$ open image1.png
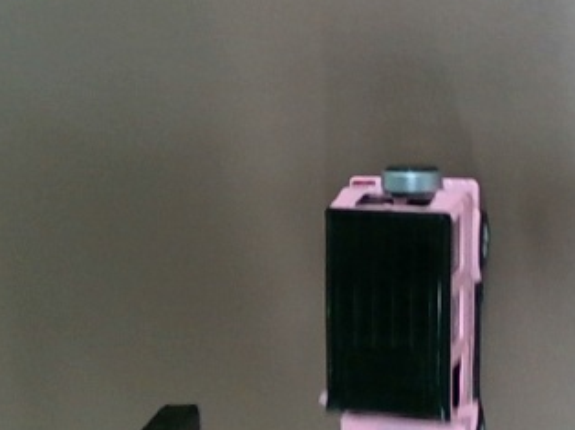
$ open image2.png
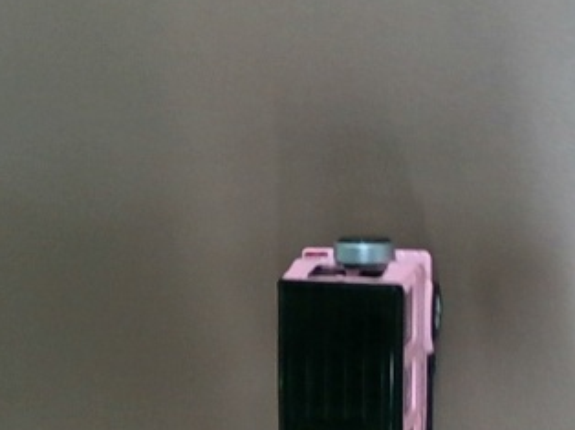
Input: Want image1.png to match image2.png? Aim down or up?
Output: up
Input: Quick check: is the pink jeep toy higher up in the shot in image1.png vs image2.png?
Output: yes
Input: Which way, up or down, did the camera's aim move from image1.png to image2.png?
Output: up
